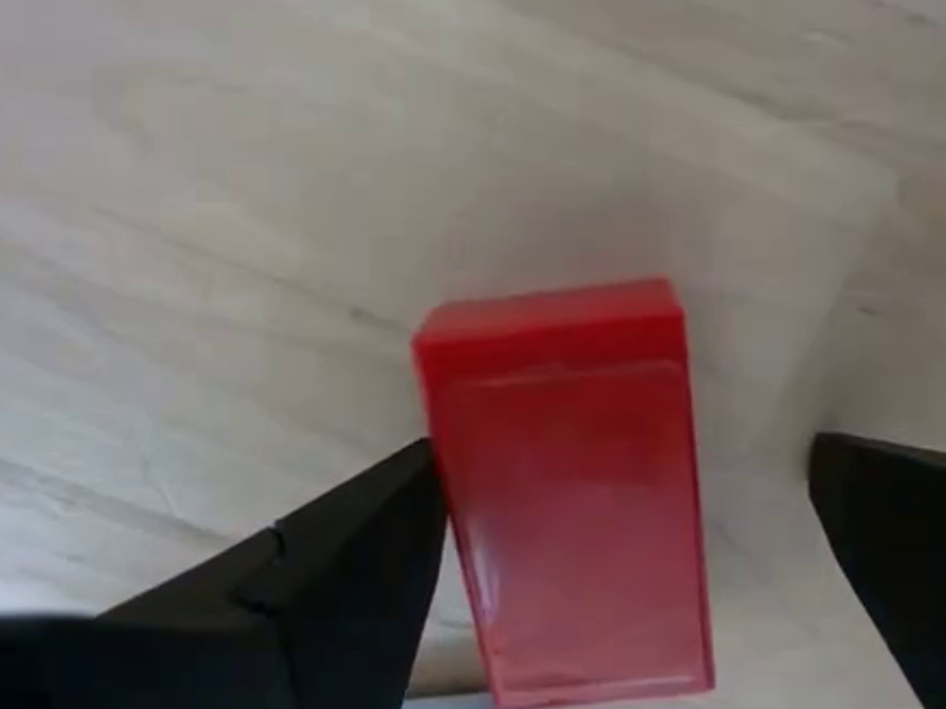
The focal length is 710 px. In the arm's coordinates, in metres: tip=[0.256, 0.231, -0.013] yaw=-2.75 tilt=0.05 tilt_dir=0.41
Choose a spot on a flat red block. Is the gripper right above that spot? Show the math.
Flat red block: pixel (562, 568)
Where the gripper would land: (642, 466)
Gap right in the image: about -0.011 m
Gap up in the image: about -0.006 m
Image right, in the arm's axes = (cos(yaw), sin(yaw)) = (cos(-2.75), sin(-2.75)) = (-0.924, -0.382)
Image up, in the arm's axes = (-sin(yaw), cos(yaw)) = (0.382, -0.924)
Move = gap right * image right + gap up * image up = -0.011 * (-0.924, -0.382) + (-0.006) * (0.382, -0.924) = (0.008, 0.010) m
New position = tip + move = (0.256, 0.231) + (0.008, 0.010) = (0.264, 0.241) m
Length of the move = sqrt(0.008^2 + 0.010^2) = 0.013 m
Lined up (within 0.02 m)? 0.013 < 0.02, so yes
